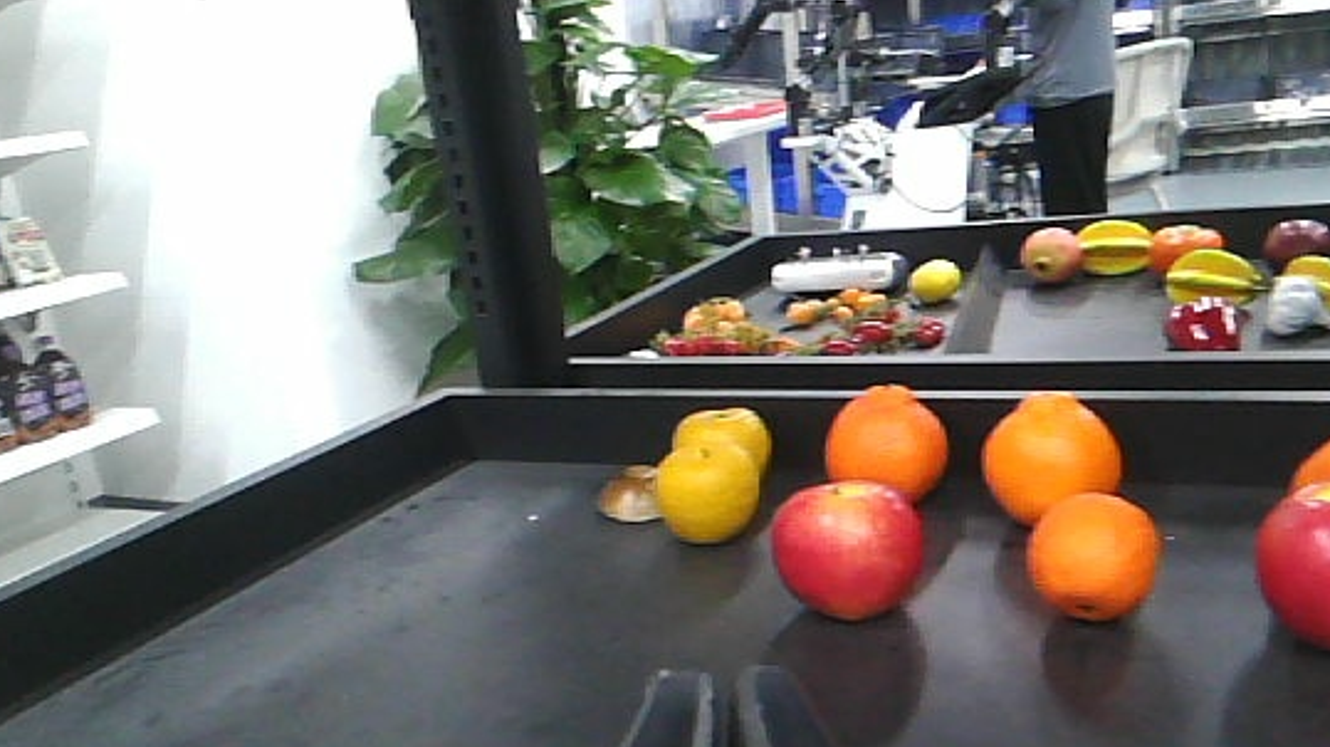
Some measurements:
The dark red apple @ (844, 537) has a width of 9.4cm.
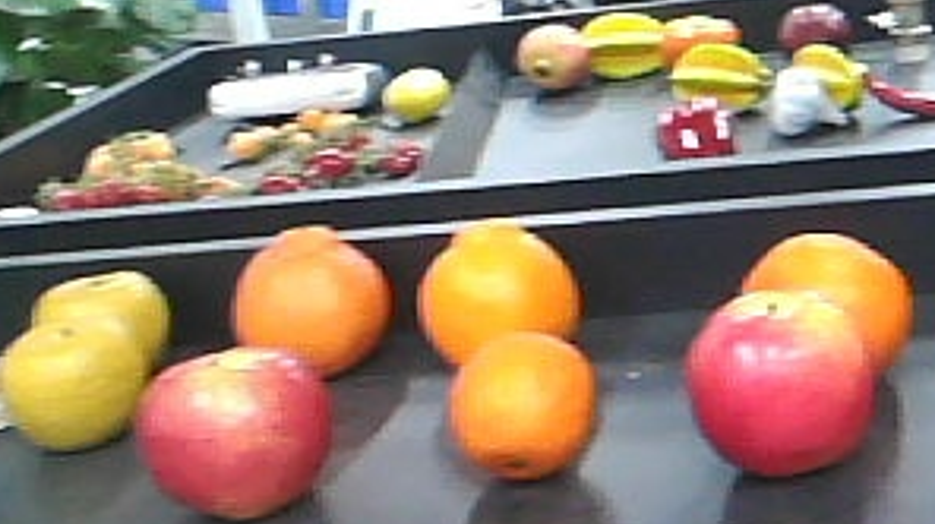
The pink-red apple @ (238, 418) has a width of 9.5cm.
